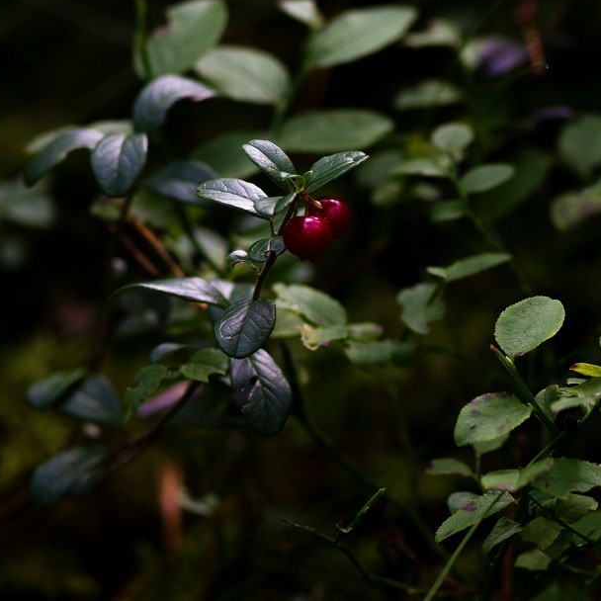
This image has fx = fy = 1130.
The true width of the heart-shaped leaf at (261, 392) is 1 centimeter.
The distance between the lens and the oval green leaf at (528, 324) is 18 centimeters.
